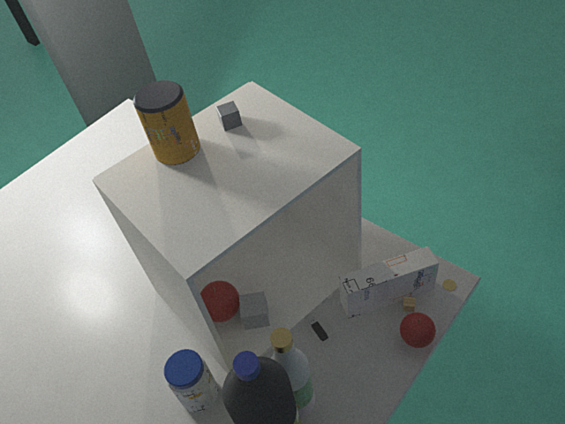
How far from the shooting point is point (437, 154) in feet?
8.063

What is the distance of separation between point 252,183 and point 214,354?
33.6cm

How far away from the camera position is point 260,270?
40.86 inches

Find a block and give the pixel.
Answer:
[229, 116]

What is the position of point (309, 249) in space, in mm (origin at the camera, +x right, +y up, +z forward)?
(55, -77, 1058)

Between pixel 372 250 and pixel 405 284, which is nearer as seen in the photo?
pixel 405 284

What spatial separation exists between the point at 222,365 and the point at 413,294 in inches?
14.69

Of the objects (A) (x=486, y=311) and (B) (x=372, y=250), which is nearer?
(B) (x=372, y=250)

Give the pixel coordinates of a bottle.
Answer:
[294,369]

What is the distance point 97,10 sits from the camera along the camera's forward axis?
1869 mm

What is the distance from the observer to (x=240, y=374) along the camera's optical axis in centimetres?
58.4

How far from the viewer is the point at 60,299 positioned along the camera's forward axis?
3.484ft

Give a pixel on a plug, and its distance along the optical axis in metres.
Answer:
(318, 329), 0.940 metres

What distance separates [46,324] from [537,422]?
149.1 cm

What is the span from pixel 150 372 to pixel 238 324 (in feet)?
0.589

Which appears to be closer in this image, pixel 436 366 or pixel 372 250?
pixel 372 250

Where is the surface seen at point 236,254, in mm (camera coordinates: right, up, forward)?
(-97, -89, 1071)

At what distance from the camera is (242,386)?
1.983 feet

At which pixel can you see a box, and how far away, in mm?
[387, 282], 901 mm

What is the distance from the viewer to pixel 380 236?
3.509ft

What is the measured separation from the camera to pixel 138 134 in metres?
1.383
